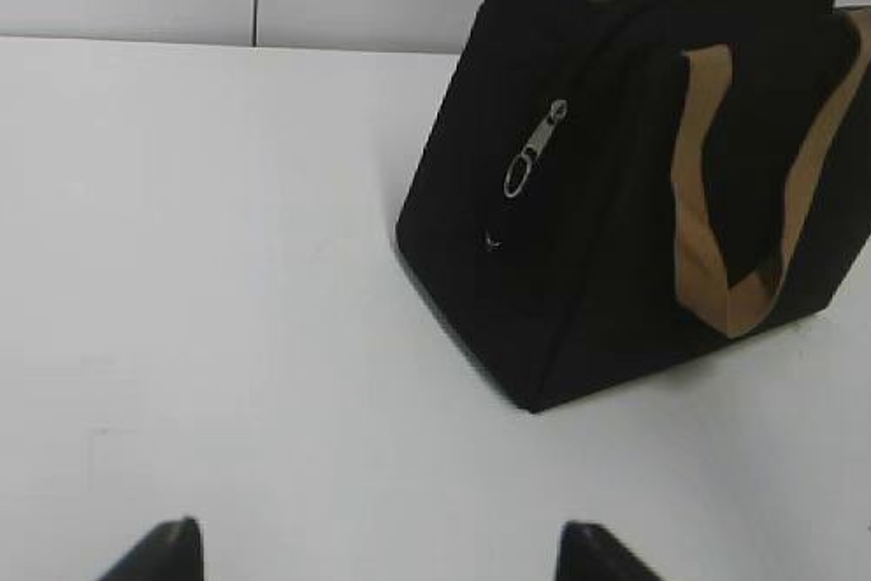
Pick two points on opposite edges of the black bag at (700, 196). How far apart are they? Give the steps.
True size ≈ 24.4 cm
Endpoints: (445, 95), (855, 258)
Size in the image = sqrt((855 - 445)^2 + (258 - 95)^2) = 441 px
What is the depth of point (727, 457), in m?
0.461
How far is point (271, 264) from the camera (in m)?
0.531
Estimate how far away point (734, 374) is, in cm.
50.1
